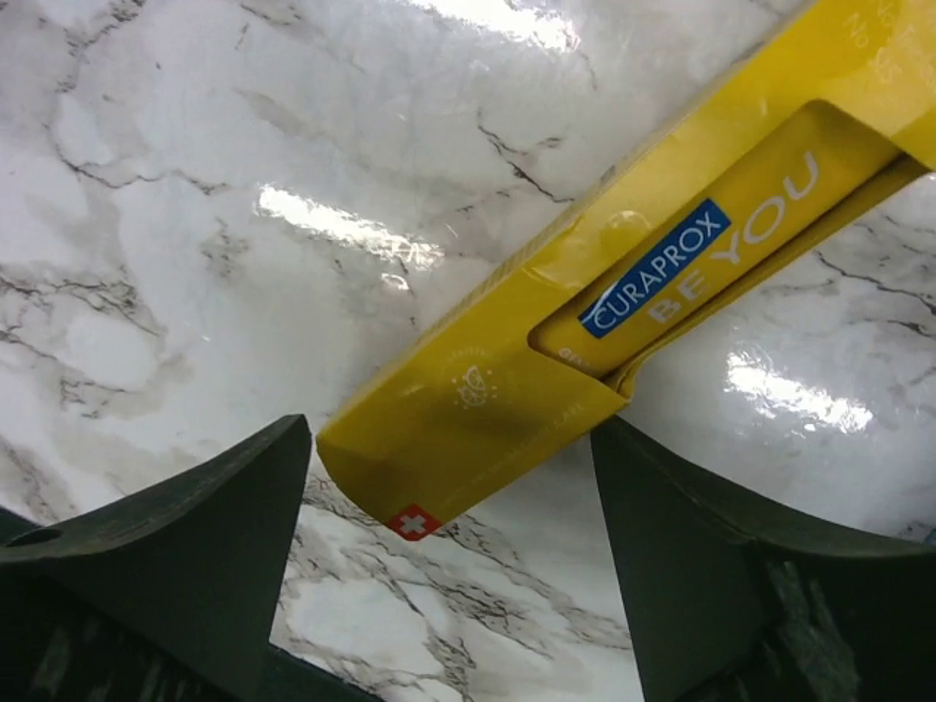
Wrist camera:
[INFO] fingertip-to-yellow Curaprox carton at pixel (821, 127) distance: 10.2 cm.
